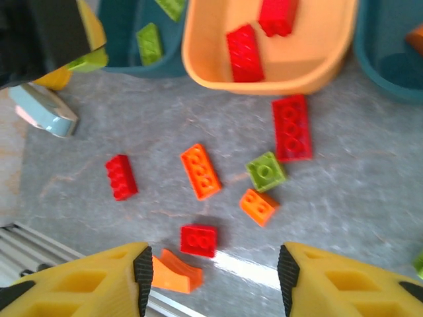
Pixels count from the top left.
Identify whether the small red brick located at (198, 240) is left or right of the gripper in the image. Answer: Left.
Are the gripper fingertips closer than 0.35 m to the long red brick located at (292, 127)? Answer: Yes.
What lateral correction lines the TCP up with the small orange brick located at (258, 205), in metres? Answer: Right: 0.044 m.
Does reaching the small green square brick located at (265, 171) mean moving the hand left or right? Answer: Right.
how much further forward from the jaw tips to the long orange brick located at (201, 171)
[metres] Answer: 0.212 m.
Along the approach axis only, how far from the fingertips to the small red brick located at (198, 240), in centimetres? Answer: 16.1 cm.
